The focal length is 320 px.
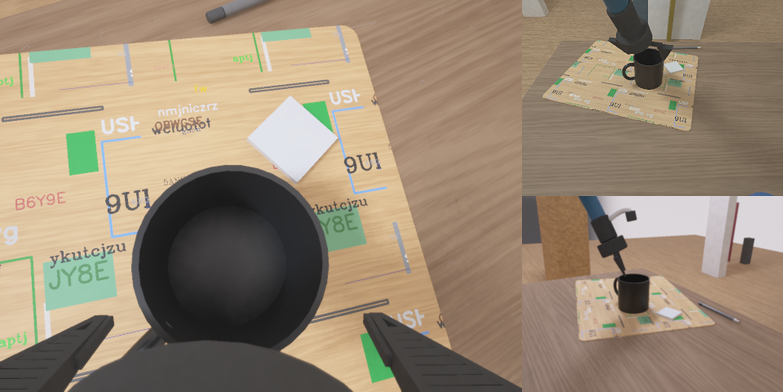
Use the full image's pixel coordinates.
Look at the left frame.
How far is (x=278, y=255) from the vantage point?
0.753 feet

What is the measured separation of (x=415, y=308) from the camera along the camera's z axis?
0.779ft

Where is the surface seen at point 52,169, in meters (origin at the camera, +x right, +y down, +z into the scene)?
(-0.147, -0.019, 0.227)

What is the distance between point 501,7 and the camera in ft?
1.048

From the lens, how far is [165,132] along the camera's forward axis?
24.4 cm

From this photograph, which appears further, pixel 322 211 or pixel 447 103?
pixel 447 103

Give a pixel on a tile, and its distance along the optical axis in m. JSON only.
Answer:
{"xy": [292, 139], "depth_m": 0.249}

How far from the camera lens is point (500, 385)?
3.36 inches

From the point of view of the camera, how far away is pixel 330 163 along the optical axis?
25.5 cm

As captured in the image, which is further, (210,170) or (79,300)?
(79,300)

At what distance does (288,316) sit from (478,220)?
194 millimetres

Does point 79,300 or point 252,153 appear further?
point 252,153

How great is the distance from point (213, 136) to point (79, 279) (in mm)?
135

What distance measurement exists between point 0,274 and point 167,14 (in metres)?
0.229

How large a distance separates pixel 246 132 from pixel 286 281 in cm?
11.5

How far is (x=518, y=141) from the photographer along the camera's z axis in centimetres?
28.5

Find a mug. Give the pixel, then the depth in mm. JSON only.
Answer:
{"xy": [229, 260], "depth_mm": 224}

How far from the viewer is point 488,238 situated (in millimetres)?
260

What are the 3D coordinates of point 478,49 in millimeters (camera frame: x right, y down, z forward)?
(204, -137, 303)
